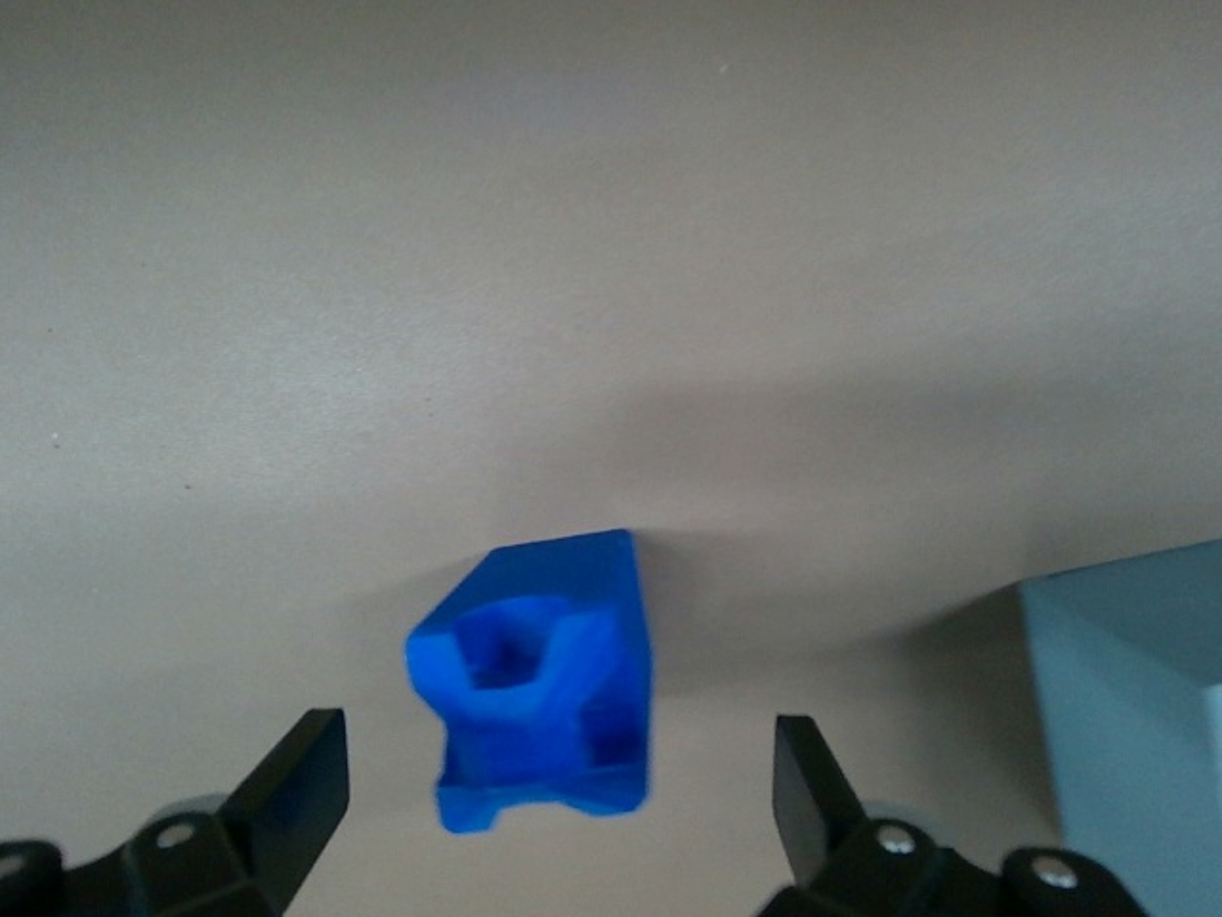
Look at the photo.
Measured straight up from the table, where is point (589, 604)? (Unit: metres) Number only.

0.074

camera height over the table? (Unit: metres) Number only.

0.224

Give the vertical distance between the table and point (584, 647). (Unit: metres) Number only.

0.078

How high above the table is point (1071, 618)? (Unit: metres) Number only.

0.027

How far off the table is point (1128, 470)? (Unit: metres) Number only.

0.000

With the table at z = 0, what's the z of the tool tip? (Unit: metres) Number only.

0.076

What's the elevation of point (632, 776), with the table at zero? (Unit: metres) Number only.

0.080

